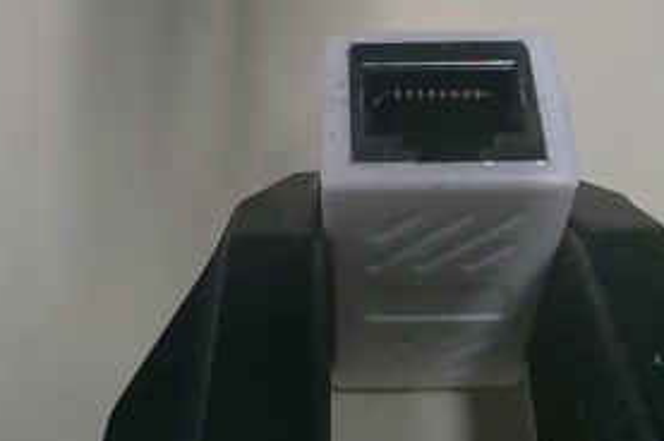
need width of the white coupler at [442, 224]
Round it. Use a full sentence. To grasp the white coupler at [442, 224], the gripper must open about 2 centimetres.
